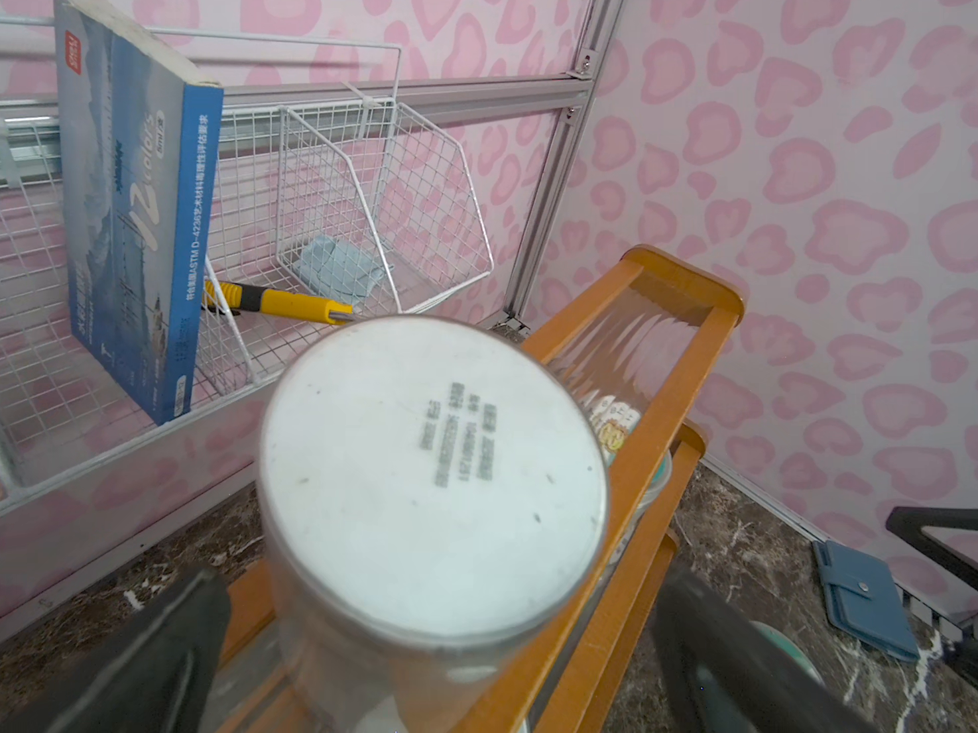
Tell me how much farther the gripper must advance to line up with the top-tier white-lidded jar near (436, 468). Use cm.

1.1

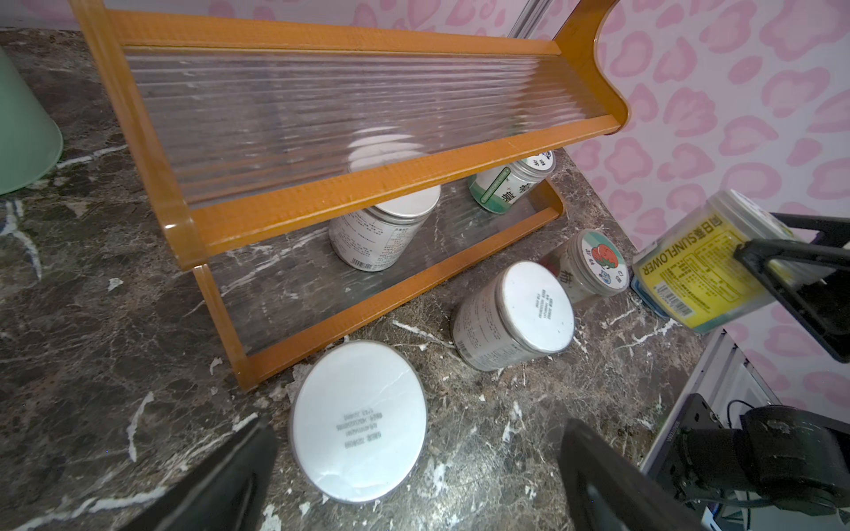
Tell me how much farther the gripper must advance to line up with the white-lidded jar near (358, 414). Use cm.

6.1

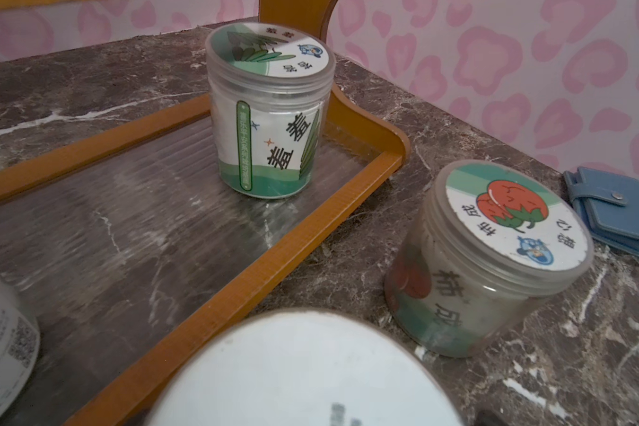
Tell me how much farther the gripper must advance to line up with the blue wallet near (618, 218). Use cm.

22.5

